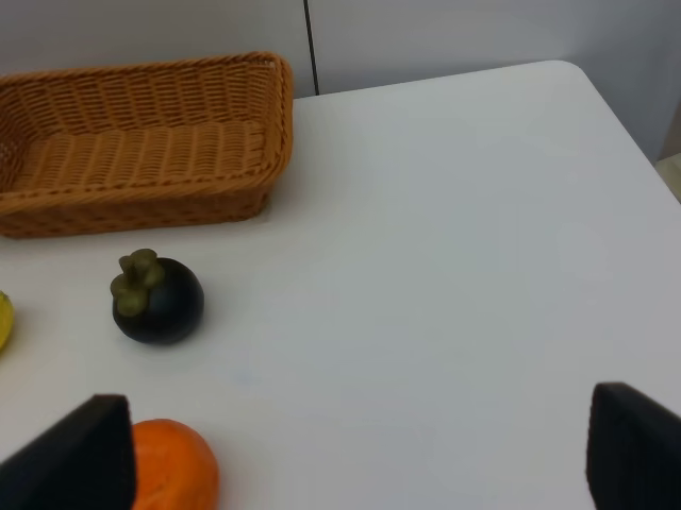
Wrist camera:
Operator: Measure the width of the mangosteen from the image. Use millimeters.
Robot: 66 mm
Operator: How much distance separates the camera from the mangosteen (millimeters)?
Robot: 442 mm
